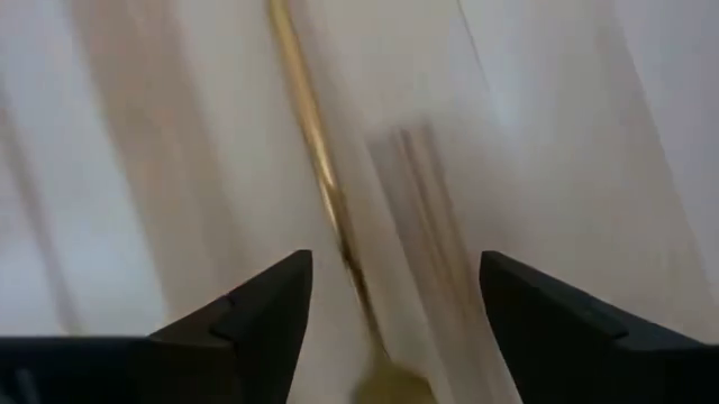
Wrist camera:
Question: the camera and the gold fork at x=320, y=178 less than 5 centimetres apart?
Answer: no

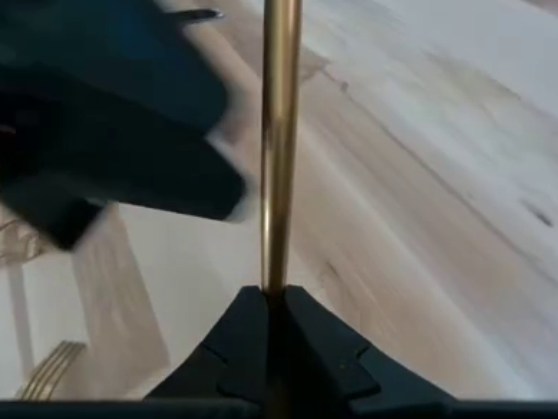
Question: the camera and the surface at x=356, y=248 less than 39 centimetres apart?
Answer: yes

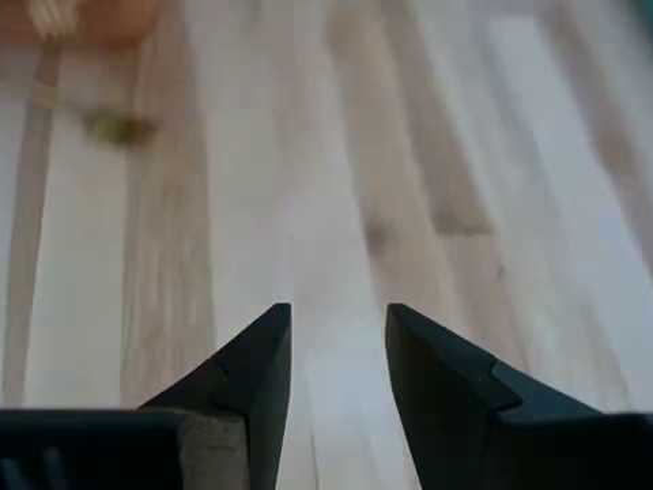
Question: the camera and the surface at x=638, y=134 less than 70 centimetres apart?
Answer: yes

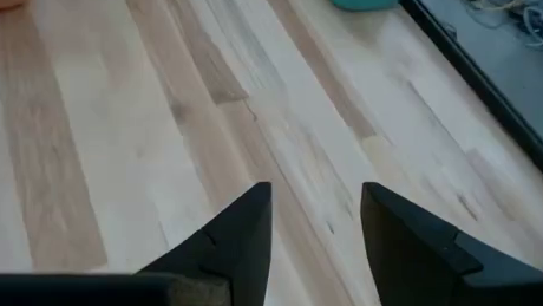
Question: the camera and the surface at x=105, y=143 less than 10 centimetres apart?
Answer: no

